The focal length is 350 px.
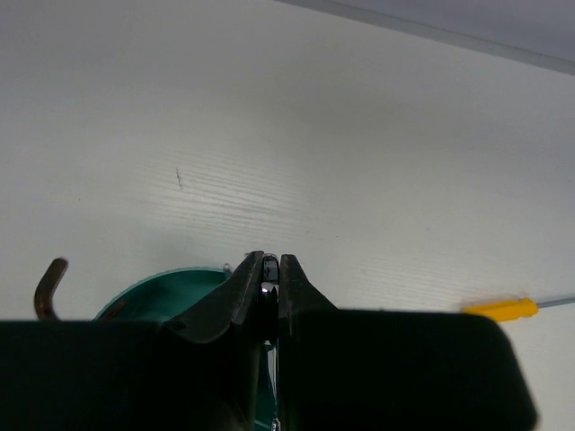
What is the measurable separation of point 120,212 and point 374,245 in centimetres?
22.2

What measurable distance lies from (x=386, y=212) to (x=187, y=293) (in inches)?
7.44

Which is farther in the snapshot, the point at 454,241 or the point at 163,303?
the point at 454,241

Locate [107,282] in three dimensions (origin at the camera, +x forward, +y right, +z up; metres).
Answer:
(0.291, -0.148, -0.051)

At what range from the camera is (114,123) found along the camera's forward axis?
0.305m

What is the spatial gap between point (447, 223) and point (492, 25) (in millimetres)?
200

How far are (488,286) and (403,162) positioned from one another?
0.137 metres

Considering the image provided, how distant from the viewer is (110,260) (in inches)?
11.54

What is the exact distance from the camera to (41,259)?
28.9cm

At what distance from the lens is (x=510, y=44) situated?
13.84 inches

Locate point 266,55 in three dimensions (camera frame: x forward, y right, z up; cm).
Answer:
(32.4, -1.6, 15.4)

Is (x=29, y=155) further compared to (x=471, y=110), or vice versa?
(x=471, y=110)

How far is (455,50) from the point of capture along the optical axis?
0.340 metres

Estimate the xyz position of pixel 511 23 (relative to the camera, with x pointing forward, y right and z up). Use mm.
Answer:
(333, 219, 190)

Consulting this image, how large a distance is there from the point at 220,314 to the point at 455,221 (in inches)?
11.72

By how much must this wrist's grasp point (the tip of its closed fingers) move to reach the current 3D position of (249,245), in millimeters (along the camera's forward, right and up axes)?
(155, -25, -4)

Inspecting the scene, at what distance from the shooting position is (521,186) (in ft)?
1.090

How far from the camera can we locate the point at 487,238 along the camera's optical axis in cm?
32.4

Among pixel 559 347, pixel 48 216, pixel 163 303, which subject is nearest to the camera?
pixel 163 303

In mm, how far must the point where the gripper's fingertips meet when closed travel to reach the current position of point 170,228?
177

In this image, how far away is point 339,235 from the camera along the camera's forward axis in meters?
0.312

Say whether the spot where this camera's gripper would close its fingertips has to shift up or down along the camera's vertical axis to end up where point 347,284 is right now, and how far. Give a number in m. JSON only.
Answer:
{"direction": "down", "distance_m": 0.038}

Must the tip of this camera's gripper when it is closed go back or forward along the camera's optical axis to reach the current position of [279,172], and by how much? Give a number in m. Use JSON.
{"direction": "forward", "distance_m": 0.164}

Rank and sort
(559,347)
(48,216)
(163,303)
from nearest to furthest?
(163,303) → (48,216) → (559,347)

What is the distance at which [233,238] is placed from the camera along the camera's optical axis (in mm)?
304

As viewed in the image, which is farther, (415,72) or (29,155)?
(415,72)

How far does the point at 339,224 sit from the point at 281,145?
87 millimetres
